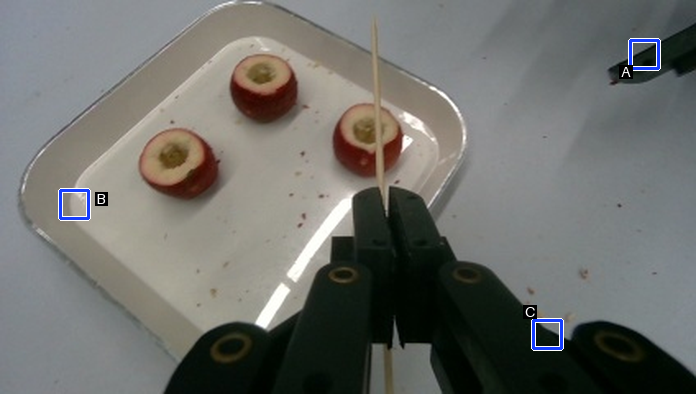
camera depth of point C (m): 0.053
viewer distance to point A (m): 0.135
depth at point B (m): 0.158
